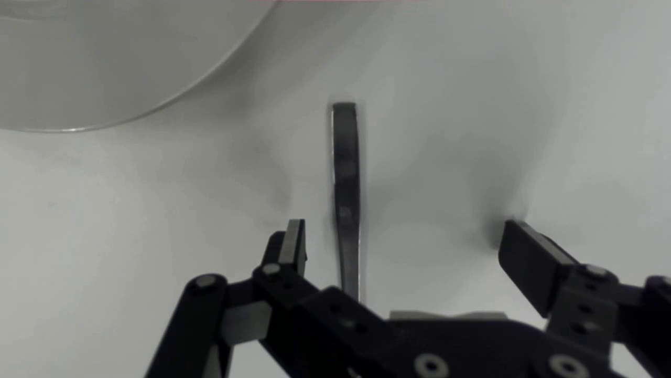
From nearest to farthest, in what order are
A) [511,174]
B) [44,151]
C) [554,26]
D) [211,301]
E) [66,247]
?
1. [211,301]
2. [554,26]
3. [511,174]
4. [44,151]
5. [66,247]

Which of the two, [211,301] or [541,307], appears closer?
[211,301]

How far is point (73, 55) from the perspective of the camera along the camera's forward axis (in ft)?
0.45

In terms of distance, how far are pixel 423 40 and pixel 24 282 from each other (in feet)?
0.84

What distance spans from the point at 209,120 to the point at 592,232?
170 millimetres

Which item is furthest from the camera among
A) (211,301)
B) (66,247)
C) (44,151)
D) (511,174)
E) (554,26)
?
(66,247)

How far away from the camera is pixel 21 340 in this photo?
0.778ft

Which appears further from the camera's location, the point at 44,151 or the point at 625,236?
the point at 44,151

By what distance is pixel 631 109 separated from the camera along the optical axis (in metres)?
0.13

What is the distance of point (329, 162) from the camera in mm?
155

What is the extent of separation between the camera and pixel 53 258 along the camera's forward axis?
20.2 centimetres

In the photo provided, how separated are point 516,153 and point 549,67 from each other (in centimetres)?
3.3

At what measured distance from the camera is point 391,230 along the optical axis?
0.540 ft

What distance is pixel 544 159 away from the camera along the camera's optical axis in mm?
142

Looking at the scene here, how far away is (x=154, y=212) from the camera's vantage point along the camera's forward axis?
0.18 metres

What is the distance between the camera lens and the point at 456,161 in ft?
0.48

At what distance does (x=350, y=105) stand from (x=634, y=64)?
0.327ft

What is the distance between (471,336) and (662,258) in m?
0.13

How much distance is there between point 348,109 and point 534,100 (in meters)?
0.07

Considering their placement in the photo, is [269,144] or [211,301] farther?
[269,144]

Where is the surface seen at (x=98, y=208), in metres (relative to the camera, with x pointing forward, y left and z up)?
(0.183, 0.118, -0.010)

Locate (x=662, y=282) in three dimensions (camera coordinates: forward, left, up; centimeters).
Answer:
(10.3, -9.5, -2.7)

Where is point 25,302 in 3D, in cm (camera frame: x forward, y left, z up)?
(22.1, 18.7, -7.0)
